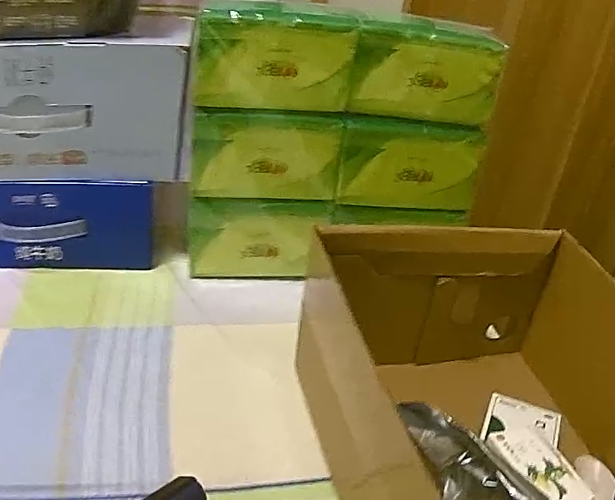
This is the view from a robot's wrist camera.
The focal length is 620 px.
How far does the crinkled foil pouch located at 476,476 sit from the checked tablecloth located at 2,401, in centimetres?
about 33.2 centimetres
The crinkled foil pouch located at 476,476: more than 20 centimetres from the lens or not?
yes
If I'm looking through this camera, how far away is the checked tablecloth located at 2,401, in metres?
about 0.407 metres
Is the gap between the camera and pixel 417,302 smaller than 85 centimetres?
yes
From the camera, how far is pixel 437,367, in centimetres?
about 49.8 centimetres
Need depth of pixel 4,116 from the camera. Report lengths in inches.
about 18.7 inches
